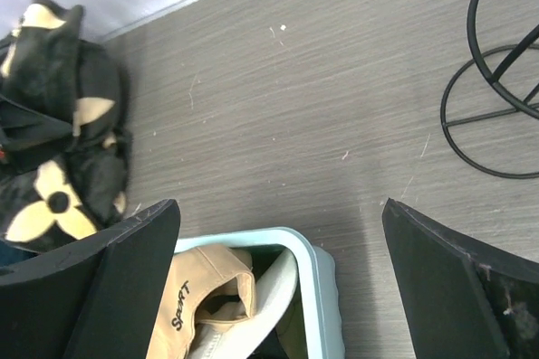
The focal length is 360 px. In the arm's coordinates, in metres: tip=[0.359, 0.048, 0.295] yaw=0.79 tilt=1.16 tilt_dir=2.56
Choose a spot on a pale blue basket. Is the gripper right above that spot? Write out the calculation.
Pale blue basket: at (311, 261)
Spot straight below the gripper: (386, 236)
Gap right in the picture ≈ -0.038 m
Gap up in the picture ≈ -0.025 m
Picture right, in the arm's axes = (cos(yaw), sin(yaw)) = (cos(0.79), sin(0.79)) = (0.704, 0.710)
Picture up, in the arm's axes = (-sin(yaw), cos(yaw)) = (-0.710, 0.704)
Move = gap right * picture right + gap up * picture up = -0.038 * (0.704, 0.710) + (-0.025) * (-0.710, 0.704) = (-0.009, -0.045) m
New position = tip + move = (0.359, 0.048) + (-0.009, -0.045) = (0.350, 0.003) m
Length of the move = sqrt((-0.009)^2 + (-0.045)^2) = 0.046 m
Lined up (within 0.02 m)? 0.046 >= 0.02, so no
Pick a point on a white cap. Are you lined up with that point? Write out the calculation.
White cap: at (270, 302)
Spot straight below the gripper: (386, 236)
Gap right in the picture ≈ -0.074 m
Gap up in the picture ≈ -0.058 m
Picture right, in the arm's axes = (cos(yaw), sin(yaw)) = (cos(0.79), sin(0.79)) = (0.704, 0.710)
Picture up, in the arm's axes = (-sin(yaw), cos(yaw)) = (-0.710, 0.704)
Move = gap right * picture right + gap up * picture up = -0.074 * (0.704, 0.710) + (-0.058) * (-0.710, 0.704) = (-0.011, -0.093) m
New position = tip + move = (0.359, 0.048) + (-0.011, -0.093) = (0.348, -0.045) m
Length of the move = sqrt((-0.011)^2 + (-0.093)^2) = 0.094 m
Lined up (within 0.02 m)? 0.094 >= 0.02, so no
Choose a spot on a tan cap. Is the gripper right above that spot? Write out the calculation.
Tan cap: at (195, 293)
Spot straight below the gripper: (386, 236)
Gap right in the picture ≈ -0.111 m
Gap up in the picture ≈ -0.048 m
Picture right, in the arm's axes = (cos(yaw), sin(yaw)) = (cos(0.79), sin(0.79)) = (0.704, 0.710)
Picture up, in the arm's axes = (-sin(yaw), cos(yaw)) = (-0.710, 0.704)
Move = gap right * picture right + gap up * picture up = -0.111 * (0.704, 0.710) + (-0.048) * (-0.710, 0.704) = (-0.044, -0.113) m
New position = tip + move = (0.359, 0.048) + (-0.044, -0.113) = (0.315, -0.065) m
Length of the move = sqrt((-0.044)^2 + (-0.113)^2) = 0.121 m
Lined up (within 0.02 m)? 0.121 >= 0.02, so no
